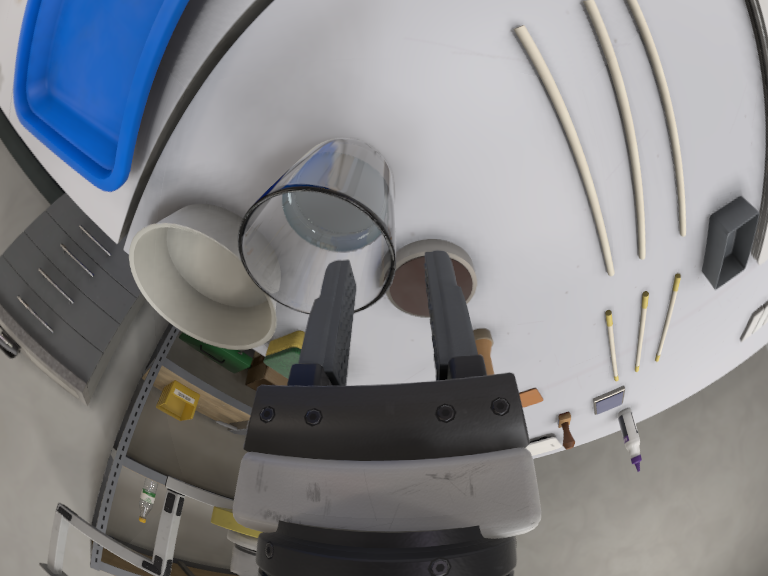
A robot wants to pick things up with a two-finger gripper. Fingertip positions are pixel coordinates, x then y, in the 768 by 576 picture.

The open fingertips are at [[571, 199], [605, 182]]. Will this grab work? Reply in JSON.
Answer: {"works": true}

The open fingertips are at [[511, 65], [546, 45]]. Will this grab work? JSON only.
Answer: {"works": false, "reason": "off_balance"}

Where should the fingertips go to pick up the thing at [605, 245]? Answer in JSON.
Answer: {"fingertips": [[569, 183], [599, 167]]}

